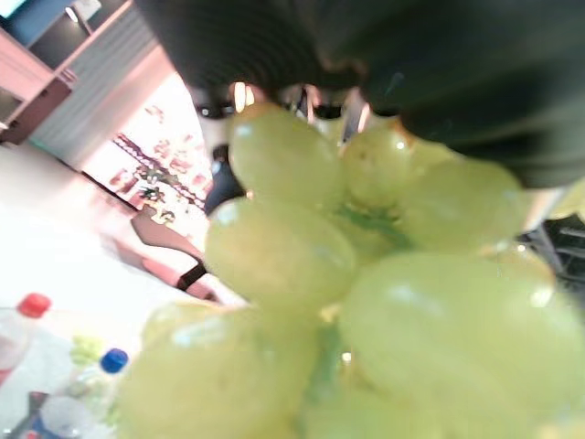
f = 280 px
Between the spot at <124, 380> and the spot at <259, 412>, the one closer to the camera is the spot at <259, 412>.
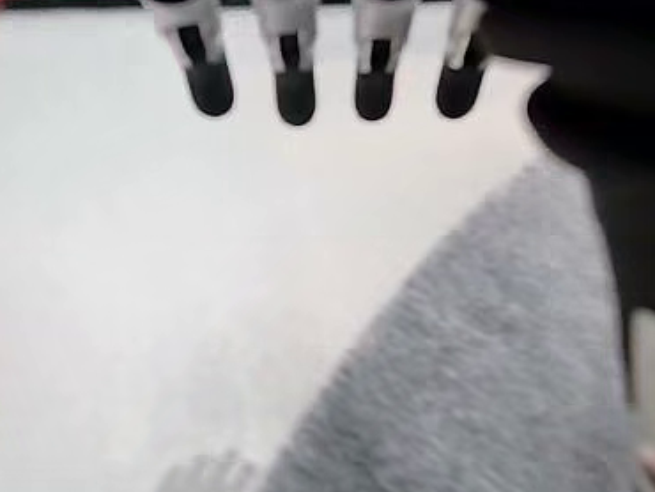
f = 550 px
Between the spot at <376, 452> and the spot at <411, 186>, the one closer to the camera is the spot at <376, 452>.
